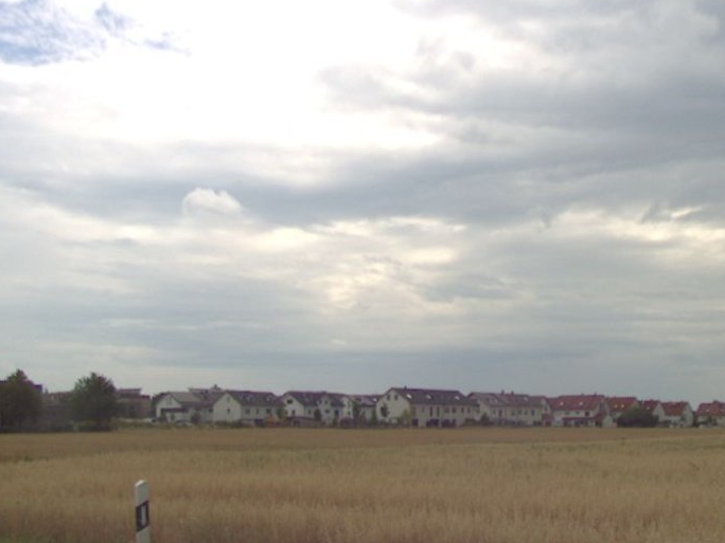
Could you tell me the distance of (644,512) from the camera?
9707 millimetres

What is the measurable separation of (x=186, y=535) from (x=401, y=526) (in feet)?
9.74

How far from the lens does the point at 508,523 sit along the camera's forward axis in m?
10.2

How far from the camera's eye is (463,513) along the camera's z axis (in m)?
10.9

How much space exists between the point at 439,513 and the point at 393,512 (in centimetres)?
51

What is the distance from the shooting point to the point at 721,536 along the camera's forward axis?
828 centimetres

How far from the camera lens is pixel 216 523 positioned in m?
11.5

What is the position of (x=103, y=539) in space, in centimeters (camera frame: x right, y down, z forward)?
(-314, 316, 1261)

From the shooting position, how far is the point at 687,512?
9.60 meters

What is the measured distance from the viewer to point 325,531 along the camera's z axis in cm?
1036

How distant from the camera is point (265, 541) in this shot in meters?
10.9

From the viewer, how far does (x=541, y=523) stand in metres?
9.98

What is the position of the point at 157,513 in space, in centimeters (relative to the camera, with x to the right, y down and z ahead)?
(-241, 278, 1229)

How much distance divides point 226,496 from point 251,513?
223cm

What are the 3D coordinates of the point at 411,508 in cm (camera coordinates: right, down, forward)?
(55, 254, 1146)
